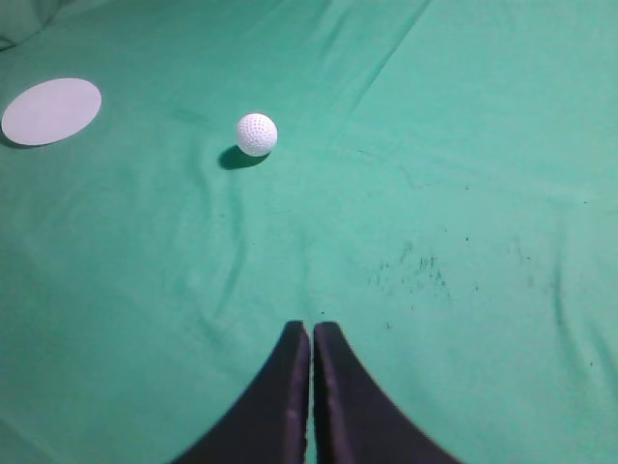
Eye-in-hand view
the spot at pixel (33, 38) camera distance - 753 millimetres
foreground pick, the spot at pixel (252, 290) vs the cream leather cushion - Cream leather cushion not found
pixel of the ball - (258, 134)
